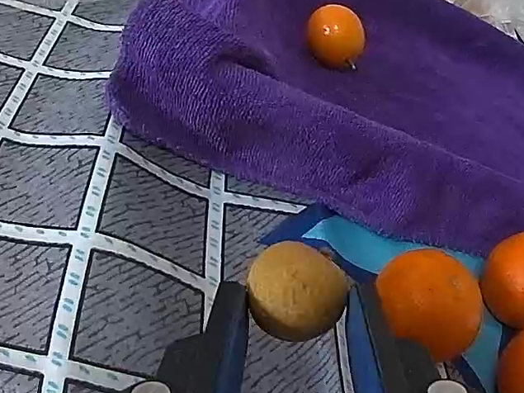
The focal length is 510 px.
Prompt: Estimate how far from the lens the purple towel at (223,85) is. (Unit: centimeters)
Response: 16.2 centimeters

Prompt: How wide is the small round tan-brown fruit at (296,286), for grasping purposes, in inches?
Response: 0.9 inches

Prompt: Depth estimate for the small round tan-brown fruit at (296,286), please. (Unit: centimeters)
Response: 11.4 centimeters

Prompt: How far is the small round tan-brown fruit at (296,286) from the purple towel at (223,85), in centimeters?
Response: 7.6 centimeters

